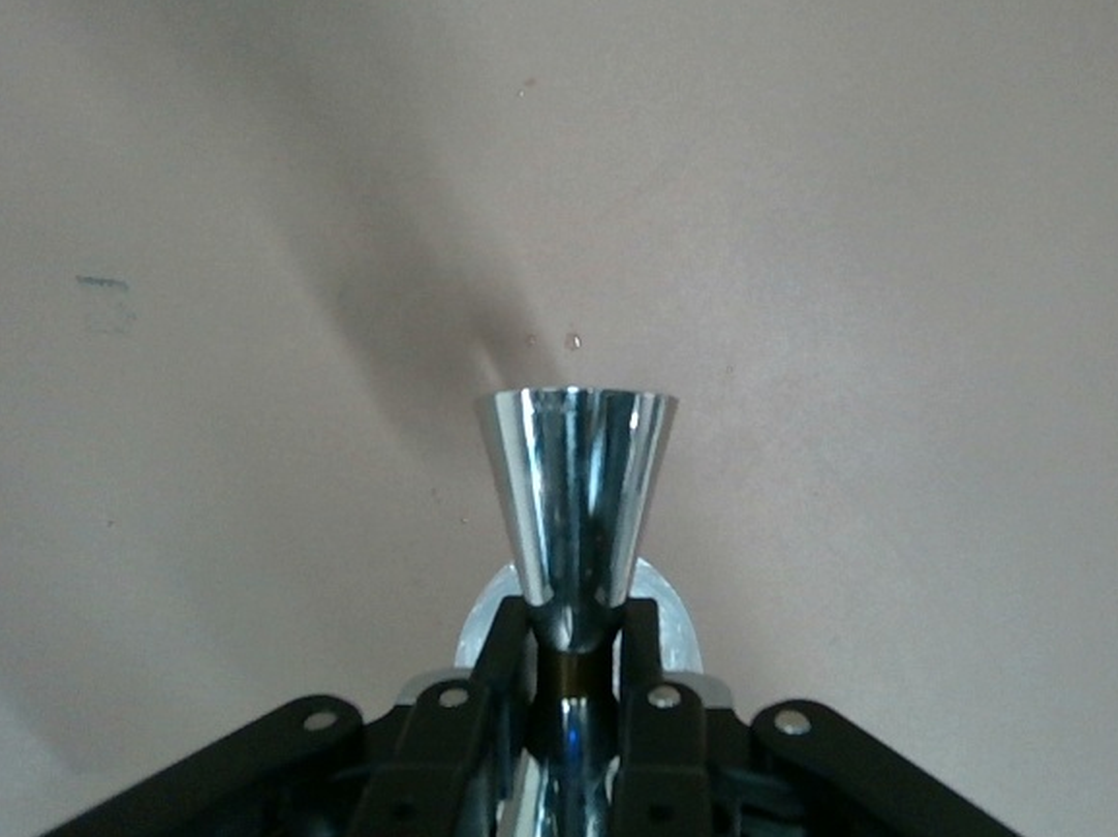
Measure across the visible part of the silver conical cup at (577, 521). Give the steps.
Physical size ≈ 4.9 cm
Edges: (577, 388), (577, 651)
Apparent size = 651 - 388 = 263 px
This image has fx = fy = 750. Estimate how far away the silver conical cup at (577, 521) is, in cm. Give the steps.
Depth = focal length × physical size / apparent size = 750 × 4.9 / 263 = 14.0 cm
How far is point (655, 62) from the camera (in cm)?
29.9
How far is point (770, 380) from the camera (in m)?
0.357
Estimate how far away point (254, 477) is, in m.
0.353
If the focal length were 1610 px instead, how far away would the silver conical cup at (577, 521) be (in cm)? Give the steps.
Depth = focal length × physical size / apparent size = 1610 × 4.9 / 263 = 30.0 cm
